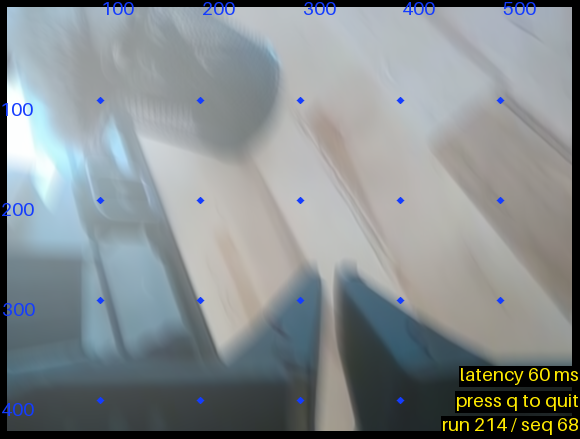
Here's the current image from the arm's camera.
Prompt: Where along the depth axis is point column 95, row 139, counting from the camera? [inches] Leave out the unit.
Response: 6.1

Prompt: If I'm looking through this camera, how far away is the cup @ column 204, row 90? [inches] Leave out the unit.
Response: 8.2

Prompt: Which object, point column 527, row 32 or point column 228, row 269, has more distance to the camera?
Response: point column 228, row 269

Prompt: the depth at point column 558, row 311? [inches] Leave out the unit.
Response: 5.6

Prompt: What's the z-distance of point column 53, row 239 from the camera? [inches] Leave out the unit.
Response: 100.2

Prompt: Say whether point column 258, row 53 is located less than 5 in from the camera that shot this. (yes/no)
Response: No

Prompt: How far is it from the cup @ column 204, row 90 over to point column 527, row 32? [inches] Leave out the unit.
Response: 6.1

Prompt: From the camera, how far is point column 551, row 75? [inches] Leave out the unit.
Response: 6.0

